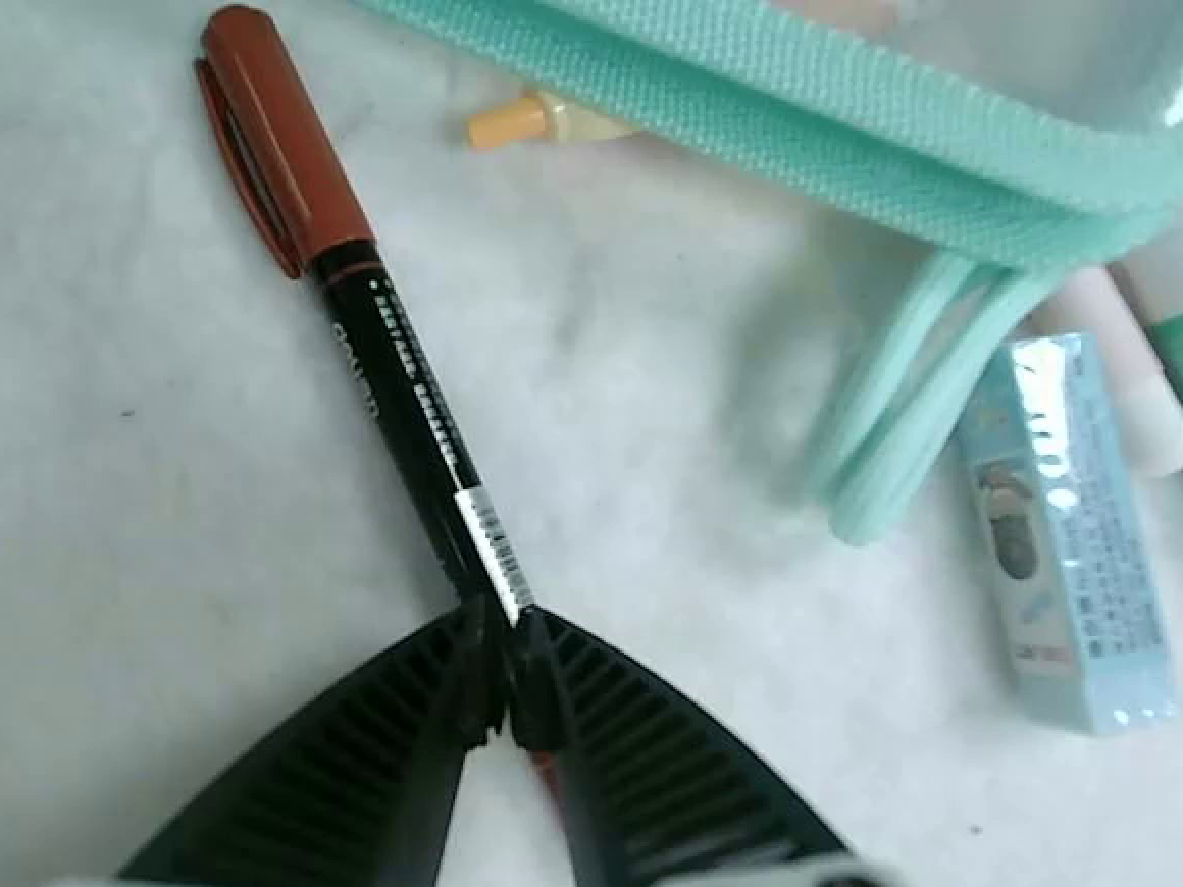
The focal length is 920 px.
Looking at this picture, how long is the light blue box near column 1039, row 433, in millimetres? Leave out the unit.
59
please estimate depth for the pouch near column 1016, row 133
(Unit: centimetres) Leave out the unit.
11.4
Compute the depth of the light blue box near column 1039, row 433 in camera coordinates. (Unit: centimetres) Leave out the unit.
13.6
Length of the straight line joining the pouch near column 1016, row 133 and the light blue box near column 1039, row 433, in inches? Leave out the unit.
1.7
